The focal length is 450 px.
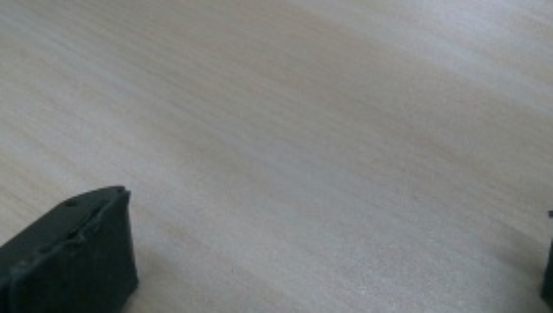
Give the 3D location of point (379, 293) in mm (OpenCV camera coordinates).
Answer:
(23, 31, 97)

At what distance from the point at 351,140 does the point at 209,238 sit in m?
0.044

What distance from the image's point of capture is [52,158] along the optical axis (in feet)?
0.385

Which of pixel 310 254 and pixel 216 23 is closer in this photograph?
pixel 310 254

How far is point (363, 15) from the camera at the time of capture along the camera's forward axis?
0.452ft

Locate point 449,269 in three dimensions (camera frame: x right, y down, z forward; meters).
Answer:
(0.040, 0.026, 0.099)

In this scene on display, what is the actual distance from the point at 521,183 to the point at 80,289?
10.1 cm

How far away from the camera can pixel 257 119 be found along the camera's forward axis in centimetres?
12.1

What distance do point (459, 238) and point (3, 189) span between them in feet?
0.369

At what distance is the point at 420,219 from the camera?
0.105 meters

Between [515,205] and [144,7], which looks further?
[144,7]

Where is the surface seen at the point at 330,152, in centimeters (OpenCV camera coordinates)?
(1.4, -0.1, 11.5)

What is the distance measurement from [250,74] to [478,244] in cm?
7.5

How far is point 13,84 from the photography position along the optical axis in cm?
13.0

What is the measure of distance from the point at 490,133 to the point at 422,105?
0.063ft

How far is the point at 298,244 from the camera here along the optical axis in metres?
0.103

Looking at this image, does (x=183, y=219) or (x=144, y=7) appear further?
(x=144, y=7)

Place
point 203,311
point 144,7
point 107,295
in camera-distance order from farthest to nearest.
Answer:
point 144,7
point 203,311
point 107,295

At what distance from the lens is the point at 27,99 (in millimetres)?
127

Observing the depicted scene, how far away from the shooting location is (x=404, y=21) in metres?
0.136

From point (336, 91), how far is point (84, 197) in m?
0.072

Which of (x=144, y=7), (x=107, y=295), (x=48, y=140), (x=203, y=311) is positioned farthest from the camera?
(x=144, y=7)

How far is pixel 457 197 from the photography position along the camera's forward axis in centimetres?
10.7
